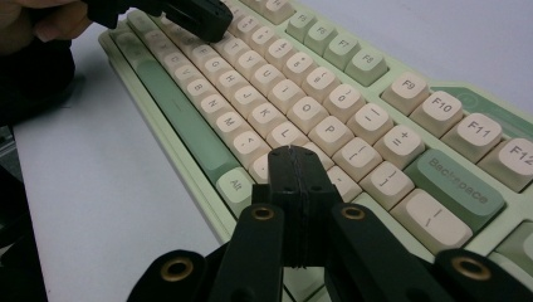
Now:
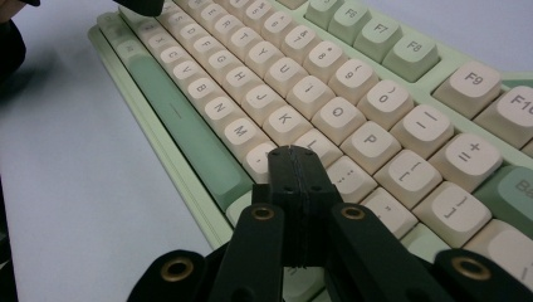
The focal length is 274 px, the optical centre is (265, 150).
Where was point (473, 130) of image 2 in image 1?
[406, 123]
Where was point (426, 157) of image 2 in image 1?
[372, 143]
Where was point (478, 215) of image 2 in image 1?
[402, 184]
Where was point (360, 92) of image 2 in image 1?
[324, 93]
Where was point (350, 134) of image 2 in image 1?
[315, 125]
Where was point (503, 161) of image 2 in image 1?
[425, 146]
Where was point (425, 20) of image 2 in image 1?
[387, 38]
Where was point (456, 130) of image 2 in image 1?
[395, 123]
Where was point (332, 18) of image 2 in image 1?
[307, 33]
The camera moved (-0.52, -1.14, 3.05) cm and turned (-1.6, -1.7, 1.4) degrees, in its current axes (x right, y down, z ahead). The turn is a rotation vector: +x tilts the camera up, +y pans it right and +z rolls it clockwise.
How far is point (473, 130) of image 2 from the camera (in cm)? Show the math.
In image 1: (406, 123)
Lens distortion: small
With the camera's turn undone = (406, 123) rotated by (1.6, 1.7, -1.4) degrees = (416, 111)
Disparity in x = 416 - 473 = -57 px
Pixels from centre = 416 - 265 = 151 px
Depth = (focal length * move right - pixels from centre * move ahead) / disparity = (274 * (-0.52) - 151 * 3.05) / (-57) = (-142.48 - 460.55) / (-57) = -603.03 / (-57) = 10.6 cm
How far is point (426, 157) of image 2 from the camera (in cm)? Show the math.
In image 1: (372, 143)
Lens distortion: small
With the camera's turn undone = (372, 143) rotated by (1.6, 1.7, -1.4) degrees = (381, 132)
Disparity in x = 381 - 426 = -45 px
Pixels from centre = 381 - 265 = 116 px
Depth = (focal length * move right - pixels from centre * move ahead) / disparity = (274 * (-0.52) - 116 * 3.05) / (-45) = (-142.48 - 353.8) / (-45) = -496.28 / (-45) = 11.0 cm
